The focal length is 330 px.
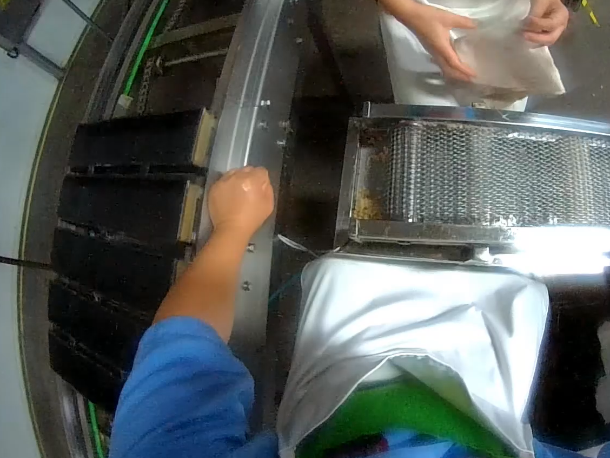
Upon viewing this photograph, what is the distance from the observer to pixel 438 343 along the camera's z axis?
1.609ft

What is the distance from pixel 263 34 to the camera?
511 millimetres

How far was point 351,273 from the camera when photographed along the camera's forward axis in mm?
612

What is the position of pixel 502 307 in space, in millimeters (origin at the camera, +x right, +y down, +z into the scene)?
(341, 149, 500)

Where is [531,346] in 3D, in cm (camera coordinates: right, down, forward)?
(37.7, 21.6, 44.8)

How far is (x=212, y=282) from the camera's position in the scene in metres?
0.367

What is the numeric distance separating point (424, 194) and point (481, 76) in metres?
0.267

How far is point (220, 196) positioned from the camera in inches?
16.49

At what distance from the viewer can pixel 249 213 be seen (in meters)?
0.432

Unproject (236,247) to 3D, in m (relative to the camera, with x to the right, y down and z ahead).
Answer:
(-0.086, 0.023, 0.408)

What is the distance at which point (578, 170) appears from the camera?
37.3 cm

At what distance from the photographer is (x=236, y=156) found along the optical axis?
489mm

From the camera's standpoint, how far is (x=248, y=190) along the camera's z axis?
0.428m
